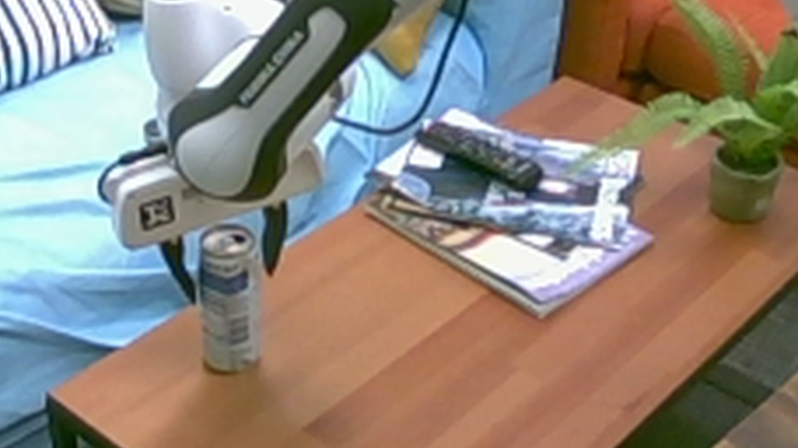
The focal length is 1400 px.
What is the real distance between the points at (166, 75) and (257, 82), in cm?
16.1
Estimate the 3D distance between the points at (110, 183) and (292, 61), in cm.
29.3
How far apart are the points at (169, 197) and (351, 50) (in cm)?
32.8
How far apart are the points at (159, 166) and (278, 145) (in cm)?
21.9
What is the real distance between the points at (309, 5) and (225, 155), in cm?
14.7
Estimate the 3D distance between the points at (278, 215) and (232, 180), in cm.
25.5
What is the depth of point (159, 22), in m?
1.109
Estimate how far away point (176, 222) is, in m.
1.249
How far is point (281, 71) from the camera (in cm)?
98.7
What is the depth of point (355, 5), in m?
0.937
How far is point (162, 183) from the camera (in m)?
1.215
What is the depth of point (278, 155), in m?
1.036
